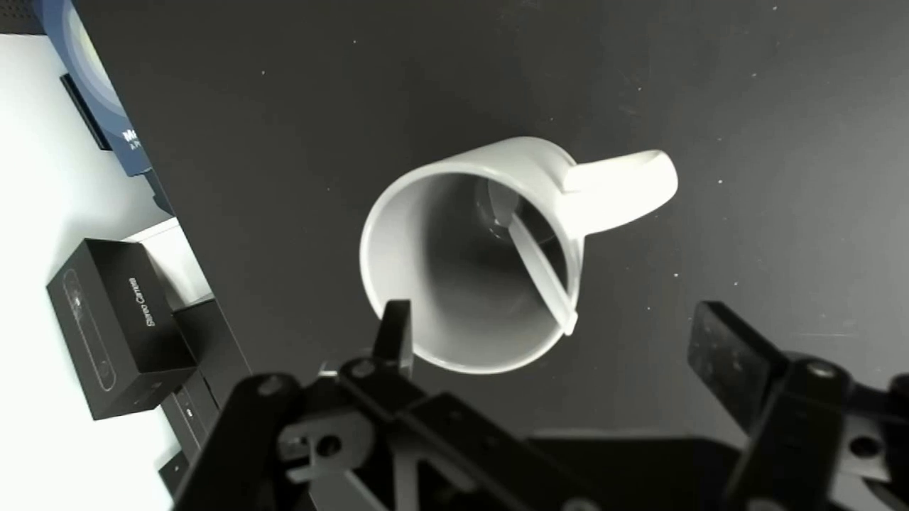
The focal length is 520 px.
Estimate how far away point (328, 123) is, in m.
0.334
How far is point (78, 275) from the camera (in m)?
0.652
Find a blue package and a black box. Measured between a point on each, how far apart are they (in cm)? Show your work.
Blue package: pixel (80, 62), depth ~ 67.3 cm
Black box: pixel (131, 355), depth ~ 59.9 cm
Offset in the image plane ~ 38.2 cm
Depth offset = 67.3 - 59.9 = 7.4 cm
Straight-line distance = sqrt(offset in the image plane**2 + depth offset**2) = sqrt(38.2**2 + 7.4**2) = 38.9 cm
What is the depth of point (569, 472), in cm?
7.8
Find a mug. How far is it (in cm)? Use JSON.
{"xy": [440, 261], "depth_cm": 26.8}
